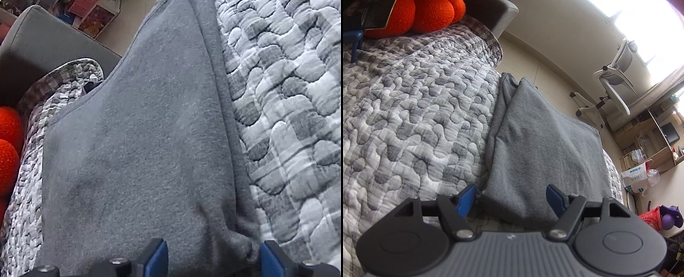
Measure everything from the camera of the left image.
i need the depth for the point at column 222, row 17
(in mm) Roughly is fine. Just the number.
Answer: 267
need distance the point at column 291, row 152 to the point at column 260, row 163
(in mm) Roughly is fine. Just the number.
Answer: 21
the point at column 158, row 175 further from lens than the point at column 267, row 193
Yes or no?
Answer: Yes
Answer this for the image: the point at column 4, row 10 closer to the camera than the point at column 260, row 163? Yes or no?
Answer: No
